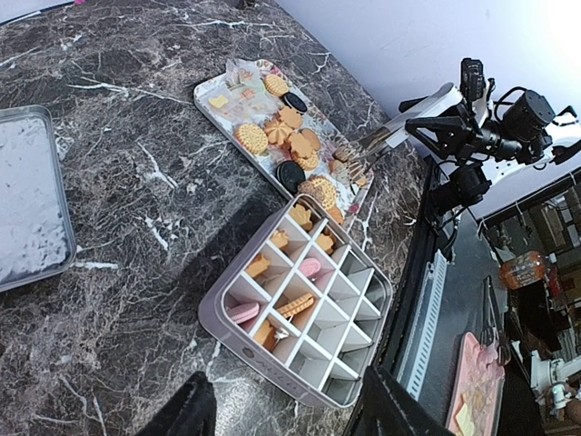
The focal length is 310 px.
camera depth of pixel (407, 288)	49.9 cm
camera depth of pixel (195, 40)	45.2 cm
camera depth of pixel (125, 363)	22.7 cm
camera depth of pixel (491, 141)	37.2 cm
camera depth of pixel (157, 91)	36.5 cm
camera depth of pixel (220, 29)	50.5 cm
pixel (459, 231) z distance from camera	75.3 cm
